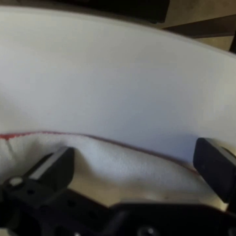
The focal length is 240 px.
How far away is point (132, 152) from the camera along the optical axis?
155 millimetres

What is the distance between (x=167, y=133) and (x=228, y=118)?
4.1 cm

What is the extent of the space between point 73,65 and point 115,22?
0.032m

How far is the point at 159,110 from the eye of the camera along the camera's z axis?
0.507 feet

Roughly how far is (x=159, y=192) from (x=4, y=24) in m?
0.136

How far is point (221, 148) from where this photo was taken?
0.152 metres

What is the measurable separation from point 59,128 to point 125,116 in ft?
0.135

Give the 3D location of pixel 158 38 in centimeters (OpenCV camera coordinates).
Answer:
(2.3, -4.5, 14.1)

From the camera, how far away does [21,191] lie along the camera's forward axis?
0.099m

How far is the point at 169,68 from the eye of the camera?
0.148 metres

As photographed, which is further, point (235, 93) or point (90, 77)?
point (235, 93)

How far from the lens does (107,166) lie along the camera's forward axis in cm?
14.9

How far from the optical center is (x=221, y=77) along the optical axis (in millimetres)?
157

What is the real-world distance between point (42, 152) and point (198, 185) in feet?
0.339

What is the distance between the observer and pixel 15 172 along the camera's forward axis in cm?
13.6

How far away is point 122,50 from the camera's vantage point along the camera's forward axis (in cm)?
13.8

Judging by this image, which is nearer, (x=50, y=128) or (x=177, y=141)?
(x=50, y=128)

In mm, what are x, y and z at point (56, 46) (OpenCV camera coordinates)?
(-33, -39, 128)

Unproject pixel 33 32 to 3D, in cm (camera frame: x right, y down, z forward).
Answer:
(-4.4, -4.6, 12.3)

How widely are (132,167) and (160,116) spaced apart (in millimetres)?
37
